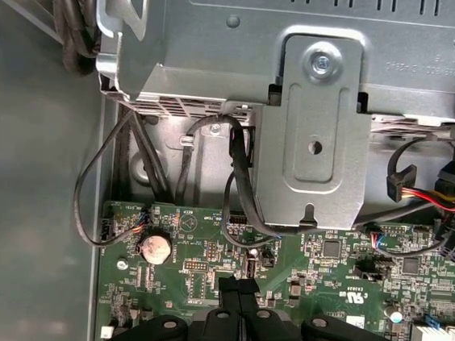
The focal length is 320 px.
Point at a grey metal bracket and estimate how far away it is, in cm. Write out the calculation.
Position in the image: (310, 160)
Edge pixels: (306, 223), (320, 38)
Apparent size = √((320 − 306)² + (223 − 38)²) = 186 px
Physical size ≈ 8.1 cm
Depth = focal length × physical size ÷ apparent size = 320 × 8.1 ÷ 186 = 13.9 cm
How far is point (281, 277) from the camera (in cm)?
22.6
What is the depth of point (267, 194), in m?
0.14
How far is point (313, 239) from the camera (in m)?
0.23
